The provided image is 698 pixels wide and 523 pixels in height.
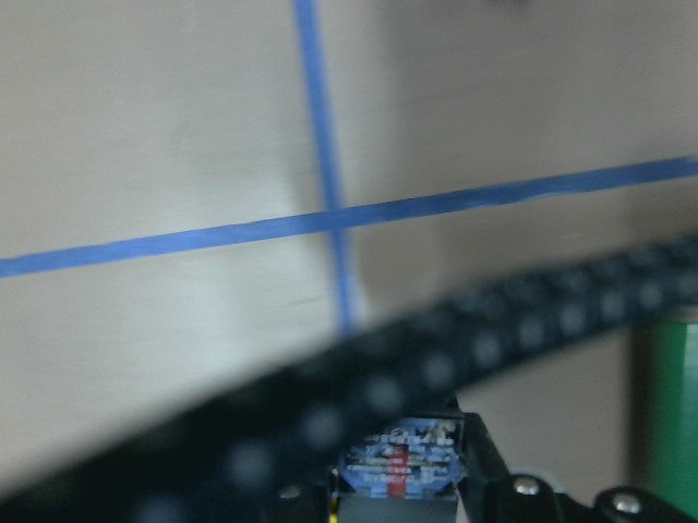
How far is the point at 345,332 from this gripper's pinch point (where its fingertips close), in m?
0.112

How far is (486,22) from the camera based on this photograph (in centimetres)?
22.9

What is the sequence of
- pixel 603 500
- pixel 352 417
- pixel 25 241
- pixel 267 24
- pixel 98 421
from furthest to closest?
pixel 98 421, pixel 25 241, pixel 267 24, pixel 352 417, pixel 603 500

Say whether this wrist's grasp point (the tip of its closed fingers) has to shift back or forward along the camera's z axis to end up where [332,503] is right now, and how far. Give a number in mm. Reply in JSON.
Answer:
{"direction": "back", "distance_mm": 45}

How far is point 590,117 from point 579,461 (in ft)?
0.616

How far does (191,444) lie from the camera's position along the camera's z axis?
0.386ft

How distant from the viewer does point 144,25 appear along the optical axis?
0.759ft

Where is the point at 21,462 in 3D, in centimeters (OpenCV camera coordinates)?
(-19.2, 11.6, 29.2)

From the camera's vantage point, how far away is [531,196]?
0.818 feet

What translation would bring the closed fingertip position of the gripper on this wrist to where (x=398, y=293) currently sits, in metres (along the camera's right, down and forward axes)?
(0.012, -0.042, 0.103)

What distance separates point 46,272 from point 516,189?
0.243 meters

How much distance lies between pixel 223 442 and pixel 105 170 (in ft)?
0.597

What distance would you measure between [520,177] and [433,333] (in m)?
0.119

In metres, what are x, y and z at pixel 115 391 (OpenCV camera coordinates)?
(-0.131, 0.071, 0.279)

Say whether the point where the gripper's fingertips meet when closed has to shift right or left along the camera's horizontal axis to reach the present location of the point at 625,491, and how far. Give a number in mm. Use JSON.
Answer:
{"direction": "right", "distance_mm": 46}

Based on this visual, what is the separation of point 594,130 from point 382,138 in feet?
0.333

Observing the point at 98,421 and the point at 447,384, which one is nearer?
the point at 447,384

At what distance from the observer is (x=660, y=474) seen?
225mm

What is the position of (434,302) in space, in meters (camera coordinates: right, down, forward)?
(0.043, 0.020, 0.264)

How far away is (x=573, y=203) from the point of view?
250 millimetres

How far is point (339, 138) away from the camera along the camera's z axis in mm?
243

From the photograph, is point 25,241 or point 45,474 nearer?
point 45,474

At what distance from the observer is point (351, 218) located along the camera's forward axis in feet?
0.831

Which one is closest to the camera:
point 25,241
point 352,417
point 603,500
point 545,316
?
point 603,500

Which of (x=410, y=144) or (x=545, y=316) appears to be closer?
(x=545, y=316)

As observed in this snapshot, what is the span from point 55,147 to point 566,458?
0.316 metres

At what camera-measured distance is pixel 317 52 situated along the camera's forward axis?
233 millimetres
